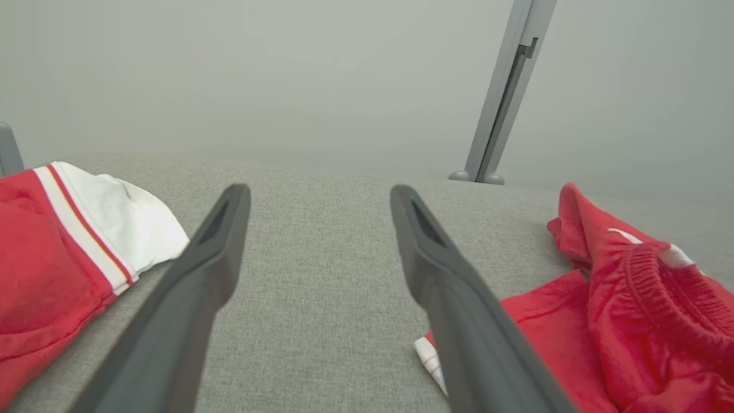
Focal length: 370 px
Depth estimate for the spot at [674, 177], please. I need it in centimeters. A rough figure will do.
The depth is 76 centimeters.
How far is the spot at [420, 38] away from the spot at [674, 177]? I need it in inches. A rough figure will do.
About 23 inches.
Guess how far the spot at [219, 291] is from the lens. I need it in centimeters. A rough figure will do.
Approximately 8 centimeters.
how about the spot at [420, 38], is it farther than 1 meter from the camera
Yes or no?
No.
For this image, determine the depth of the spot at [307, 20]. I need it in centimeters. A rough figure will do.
The spot at [307, 20] sits about 59 centimeters away.
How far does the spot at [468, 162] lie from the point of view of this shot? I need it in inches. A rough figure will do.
29 inches from the camera.
